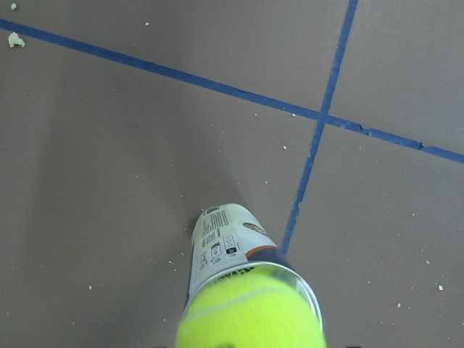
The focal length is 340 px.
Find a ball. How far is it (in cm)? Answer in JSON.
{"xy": [250, 309], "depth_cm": 15.9}
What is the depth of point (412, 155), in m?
0.398
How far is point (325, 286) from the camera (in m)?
0.404
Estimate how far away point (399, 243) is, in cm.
40.7
